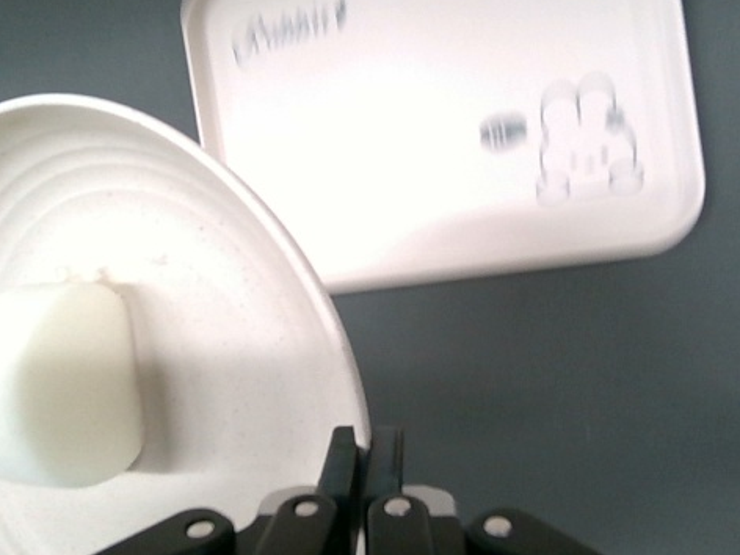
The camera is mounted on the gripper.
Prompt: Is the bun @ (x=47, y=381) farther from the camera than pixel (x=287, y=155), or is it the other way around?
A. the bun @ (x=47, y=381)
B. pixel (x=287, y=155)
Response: B. pixel (x=287, y=155)

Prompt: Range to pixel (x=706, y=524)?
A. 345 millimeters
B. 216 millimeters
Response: A. 345 millimeters

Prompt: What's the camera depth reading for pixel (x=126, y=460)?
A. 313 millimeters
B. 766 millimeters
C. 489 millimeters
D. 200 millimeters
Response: D. 200 millimeters

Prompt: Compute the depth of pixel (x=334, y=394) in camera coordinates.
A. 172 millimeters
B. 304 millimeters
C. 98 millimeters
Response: A. 172 millimeters

